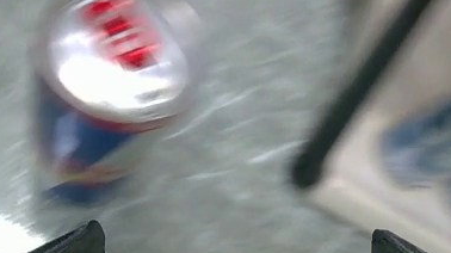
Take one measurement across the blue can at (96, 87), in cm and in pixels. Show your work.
Actual span ~ 5.1 cm
Edges: (35, 89), (197, 84)
Apparent span = sqrt((197 - 35)**2 + (89 - 84)**2) = 162 px
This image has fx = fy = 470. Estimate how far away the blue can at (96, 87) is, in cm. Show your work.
Depth = focal length * actual span / apparent span = 470 * 5.1 / 162 = 14.8 cm
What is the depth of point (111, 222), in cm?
26.1
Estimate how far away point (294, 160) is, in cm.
32.7
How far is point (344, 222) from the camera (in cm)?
33.4
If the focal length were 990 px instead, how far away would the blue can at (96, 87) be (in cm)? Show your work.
Depth = focal length * actual span / apparent span = 990 * 5.1 / 162 = 31.2 cm
